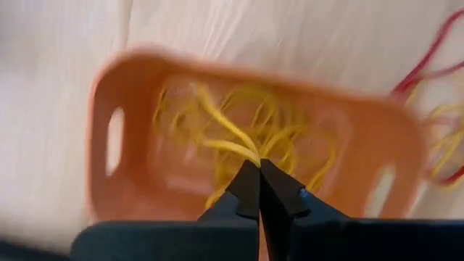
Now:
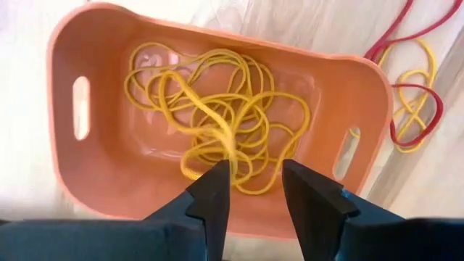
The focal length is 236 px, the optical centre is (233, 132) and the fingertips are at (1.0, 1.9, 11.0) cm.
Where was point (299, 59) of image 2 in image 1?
[327, 97]
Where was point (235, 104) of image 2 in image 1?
[261, 136]
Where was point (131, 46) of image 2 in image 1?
[162, 83]
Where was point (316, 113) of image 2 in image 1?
[344, 149]
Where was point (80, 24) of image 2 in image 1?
[121, 69]
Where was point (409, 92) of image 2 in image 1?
[443, 129]
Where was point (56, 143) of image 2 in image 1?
[89, 178]
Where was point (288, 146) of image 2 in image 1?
[316, 178]
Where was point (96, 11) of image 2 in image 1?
[137, 58]
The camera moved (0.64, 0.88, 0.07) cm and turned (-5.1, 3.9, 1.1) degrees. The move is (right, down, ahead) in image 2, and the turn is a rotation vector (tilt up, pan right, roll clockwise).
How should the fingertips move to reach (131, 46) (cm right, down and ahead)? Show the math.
Same point in image 1: (162, 83)
Lens distortion: small
With the camera's turn undone = (162, 83) rotated by (5.1, -3.9, -1.1) degrees = (141, 61)
Parallax in y = 61 - 46 = 15 px
Pixels from centre = 61 - 132 = -71 px
Depth = (focal length * move down - pixels from centre * move ahead) / parallax = (236 * 0.88 - (-71) * 0.07) / 15 = (207.68 - (-4.97)) / 15 = 212.65 / 15 = 14.2 cm
Right of the camera = (x - centre x) * depth / focal length = (131 - 233) * 14.2 / 236 = -6.1 cm
Down from the camera = (y - centre y) * depth / focal length = (46 - 132) * 14.2 / 236 = -5.2 cm
Offset = (right, down, depth) - fingertips = (-6.1, -5.2, 14.2) - (1.0, 1.9, 11.0) = (-7.1, -7.1, 3.2) cm
Would the fingertips close on that exact spot? no
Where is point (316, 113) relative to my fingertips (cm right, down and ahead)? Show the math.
Same point in image 1: (344, 149)
Lens distortion: small
With the camera's turn undone = (344, 149) rotated by (5.1, -3.9, -1.1) degrees = (325, 126)
Parallax in y = 126 - 113 = 13 px
Pixels from centre = 126 - 132 = -6 px
Depth = (focal length * move down - pixels from centre * move ahead) / parallax = (236 * 0.88 - (-6) * 0.07) / 13 = (207.68 - (-0.42)) / 13 = 208.1 / 13 = 16.0 cm
Right of the camera = (x - centre x) * depth / focal length = (316 - 233) * 16.0 / 236 = 5.6 cm
Down from the camera = (y - centre y) * depth / focal length = (113 - 132) * 16.0 / 236 = -1.3 cm
Offset = (right, down, depth) - fingertips = (5.6, -1.3, 16.0) - (1.0, 1.9, 11.0) = (4.6, -3.2, 5.0) cm
Would the fingertips close on that exact spot? no
